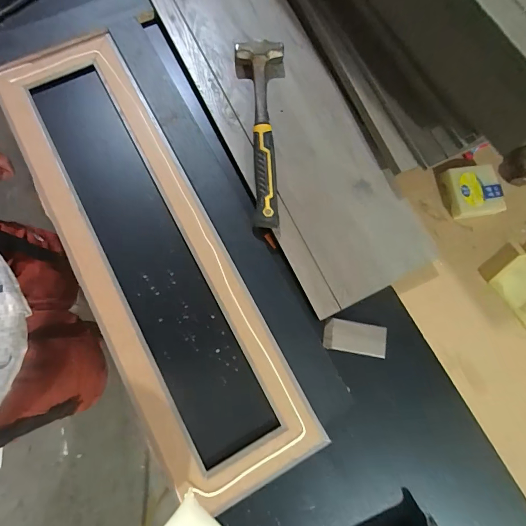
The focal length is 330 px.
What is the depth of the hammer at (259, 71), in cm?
45.6
